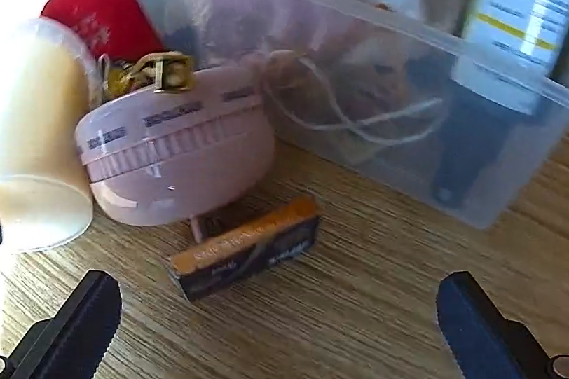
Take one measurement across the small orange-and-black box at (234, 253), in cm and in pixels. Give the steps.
Real size ≈ 4.7 cm
Opposite edges: (174, 281), (319, 215)
Size in pixels = √((319 - 174)² + (281 - 215)²) = 159 px
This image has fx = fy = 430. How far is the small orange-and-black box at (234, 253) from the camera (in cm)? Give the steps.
Depth = focal length × real size / size in pixels = 430 × 4.7 / 159 = 12.7 cm
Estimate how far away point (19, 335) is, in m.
0.123
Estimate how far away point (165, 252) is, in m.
0.146
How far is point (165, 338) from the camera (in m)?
0.127
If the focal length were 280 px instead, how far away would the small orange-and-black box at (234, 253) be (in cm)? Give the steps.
Depth = focal length × real size / size in pixels = 280 × 4.7 / 159 = 8.3 cm
